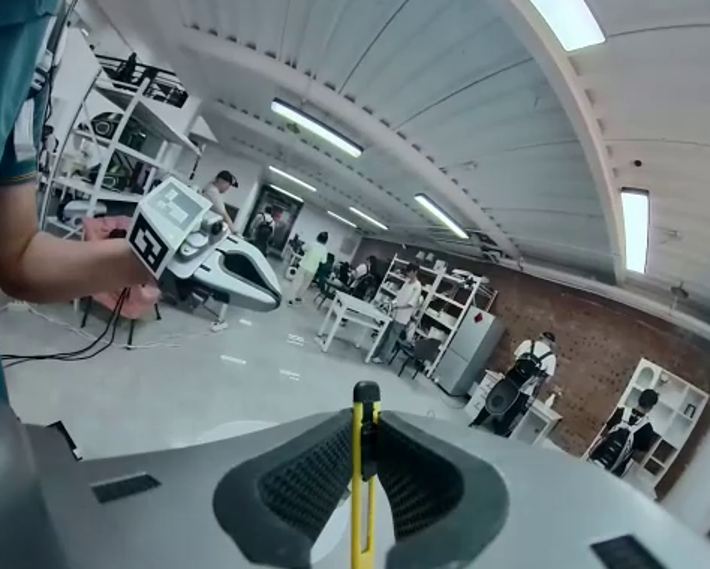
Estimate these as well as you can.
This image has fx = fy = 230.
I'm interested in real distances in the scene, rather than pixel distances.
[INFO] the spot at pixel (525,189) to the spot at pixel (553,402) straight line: 3.29 metres
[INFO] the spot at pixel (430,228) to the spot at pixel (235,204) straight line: 5.10 metres
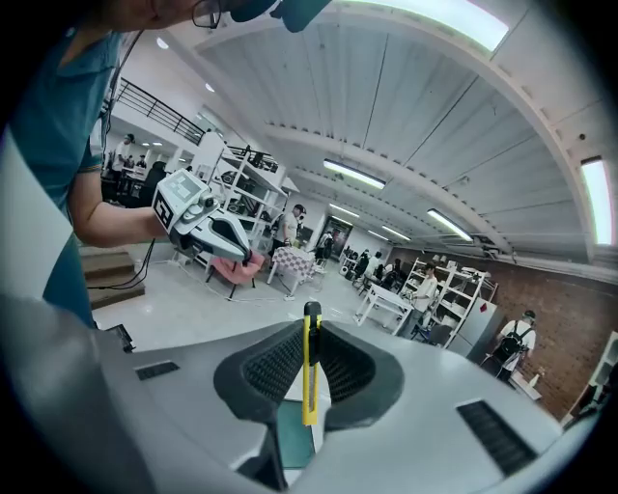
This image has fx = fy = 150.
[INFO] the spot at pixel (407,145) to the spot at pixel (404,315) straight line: 3.10 metres
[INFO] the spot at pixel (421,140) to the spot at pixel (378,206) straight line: 3.29 metres
